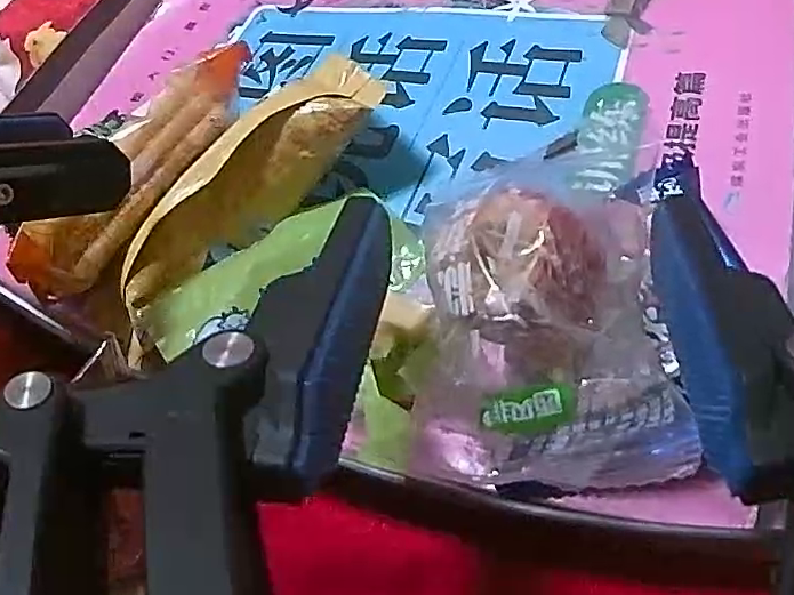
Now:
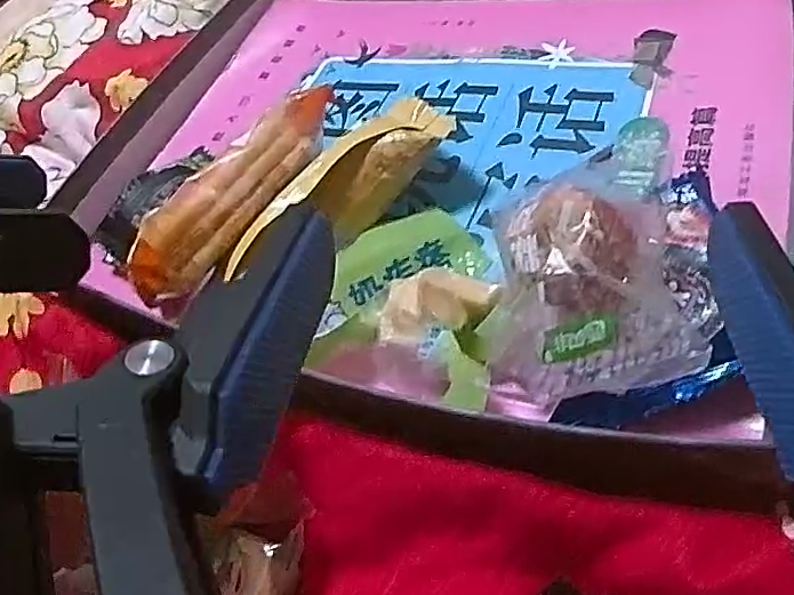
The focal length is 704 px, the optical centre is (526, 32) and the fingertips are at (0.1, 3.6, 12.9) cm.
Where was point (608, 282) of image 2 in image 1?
[566, 329]
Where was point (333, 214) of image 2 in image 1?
[248, 199]
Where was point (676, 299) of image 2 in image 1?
[655, 346]
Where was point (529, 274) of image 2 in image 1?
[460, 317]
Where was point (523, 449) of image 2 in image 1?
[467, 518]
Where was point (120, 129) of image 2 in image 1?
[31, 90]
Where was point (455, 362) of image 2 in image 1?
[373, 406]
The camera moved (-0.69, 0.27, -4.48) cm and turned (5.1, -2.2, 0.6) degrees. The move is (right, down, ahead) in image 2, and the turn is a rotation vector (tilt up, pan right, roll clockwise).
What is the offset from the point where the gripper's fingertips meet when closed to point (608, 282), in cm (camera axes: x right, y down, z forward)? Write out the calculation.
Match in image 1: (566, 329)
Lens distortion: significant, but it mostly cancels in the depth
Corrected for the turn = (566, 329) rotated by (-5.1, 2.2, -0.6) degrees = (599, 406)
Parallax in y = 406 − 282 = 124 px
Pixels from centre = 406 − 32 = 374 px
Depth = (focal length × move down − pixels from centre × move ahead) ÷ parallax = (704 × 0.27 − 374 × (-4.48)) ÷ 124 = (190.08 − (-1675.52)) ÷ 124 = 1865.6 ÷ 124 = 15.0 cm
Right of the camera ≈ 1.9 cm
Down from the camera ≈ 5.6 cm
Offset = (right, down, depth) − fingertips = (1.9, 5.6, 15.0) − (0.1, 3.6, 12.9) = (1.8, 2.0, 2.1) cm
Between the fingers? no
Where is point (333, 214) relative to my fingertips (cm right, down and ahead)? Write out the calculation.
Match in image 1: (248, 199)
Lens distortion: too large to triangulate
Estimated depth ≈ 22.6 cm
Right of the camera ≈ -6.5 cm
Down from the camera ≈ 6.1 cm
Offset = (right, down, depth) − fingertips = (-6.5, 6.1, 22.6) − (0.1, 3.6, 12.9) = (-6.6, 2.5, 9.7) cm
Between the fingers? no
